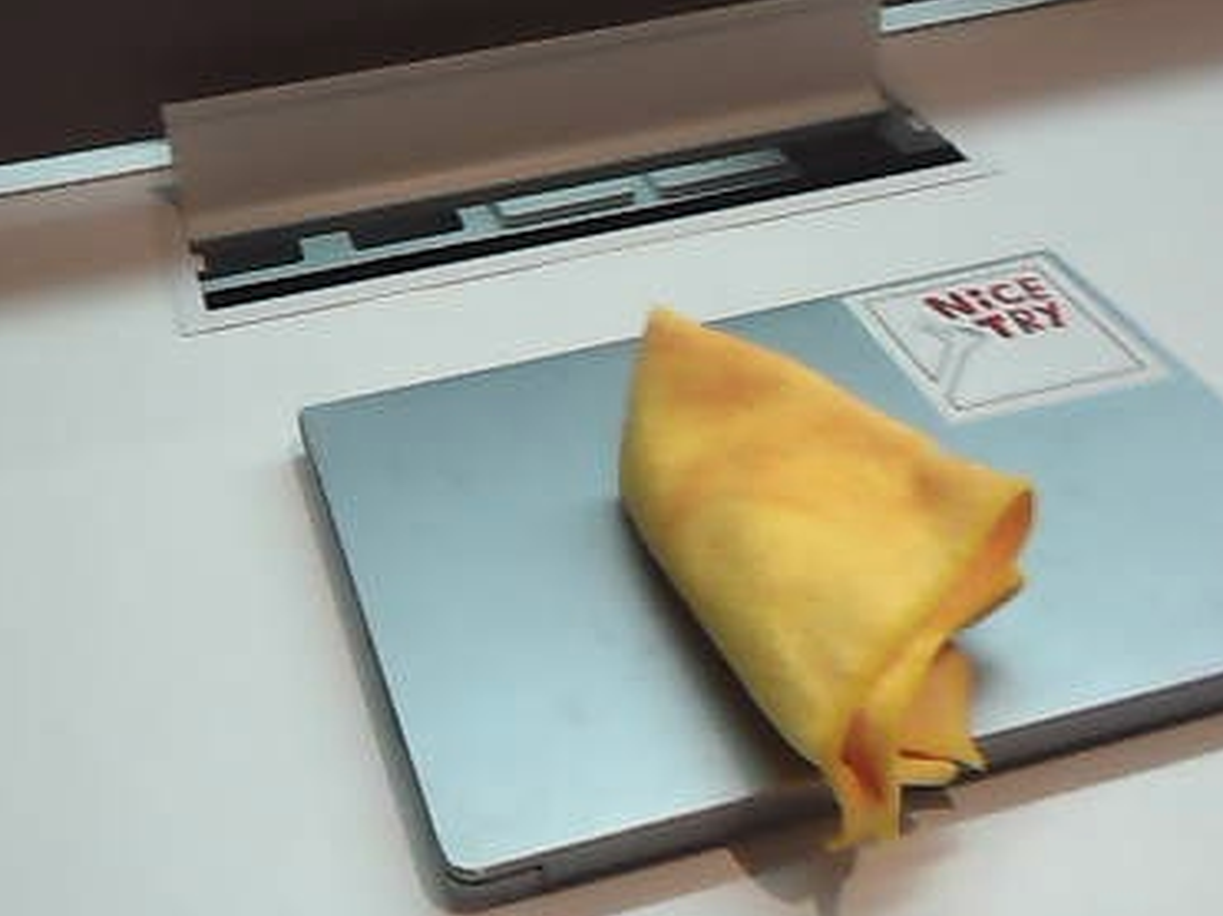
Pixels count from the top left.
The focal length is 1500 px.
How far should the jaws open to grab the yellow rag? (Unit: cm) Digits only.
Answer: 9.0
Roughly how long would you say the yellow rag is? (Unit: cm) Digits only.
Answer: 14.2
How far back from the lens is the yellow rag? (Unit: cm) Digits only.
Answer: 42.5
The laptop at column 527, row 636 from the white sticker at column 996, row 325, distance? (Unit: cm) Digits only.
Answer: 24.6
